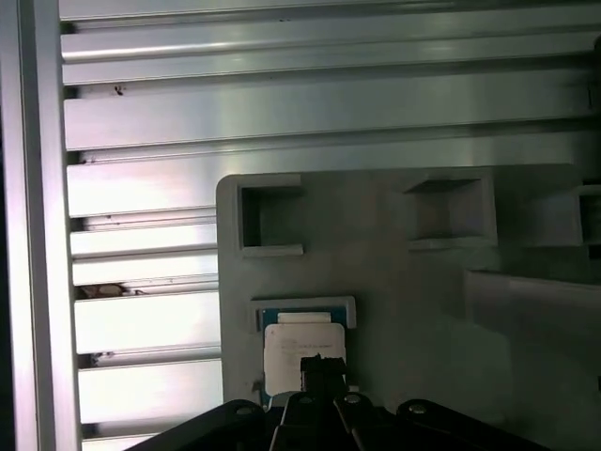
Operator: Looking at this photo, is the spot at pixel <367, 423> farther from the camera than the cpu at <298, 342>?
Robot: Nope.
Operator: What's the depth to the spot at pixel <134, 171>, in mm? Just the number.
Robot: 219
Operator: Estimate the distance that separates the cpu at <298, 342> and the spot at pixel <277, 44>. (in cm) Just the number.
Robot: 17.5
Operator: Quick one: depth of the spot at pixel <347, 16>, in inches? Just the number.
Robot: 8.9
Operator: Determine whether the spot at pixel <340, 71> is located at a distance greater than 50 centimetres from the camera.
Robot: Nope.
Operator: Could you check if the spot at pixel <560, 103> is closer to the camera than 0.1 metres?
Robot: Nope.
